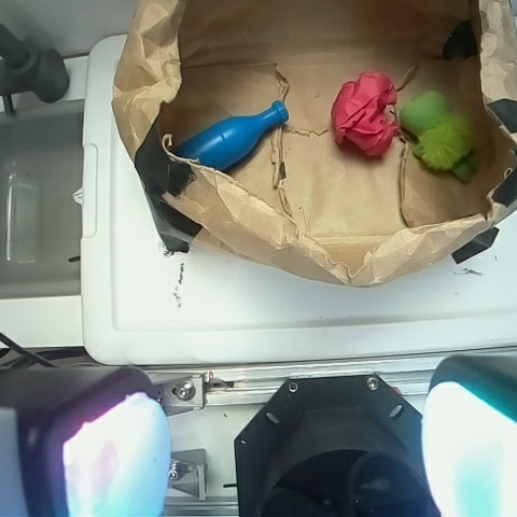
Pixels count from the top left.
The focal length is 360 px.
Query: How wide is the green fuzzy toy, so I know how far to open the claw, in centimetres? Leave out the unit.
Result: 4
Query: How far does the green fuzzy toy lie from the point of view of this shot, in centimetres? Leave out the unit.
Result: 27
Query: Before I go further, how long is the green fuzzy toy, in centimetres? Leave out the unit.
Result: 7
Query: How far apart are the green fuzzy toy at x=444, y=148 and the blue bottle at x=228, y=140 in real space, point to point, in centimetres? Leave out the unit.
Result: 16
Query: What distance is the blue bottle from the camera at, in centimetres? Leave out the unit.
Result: 27
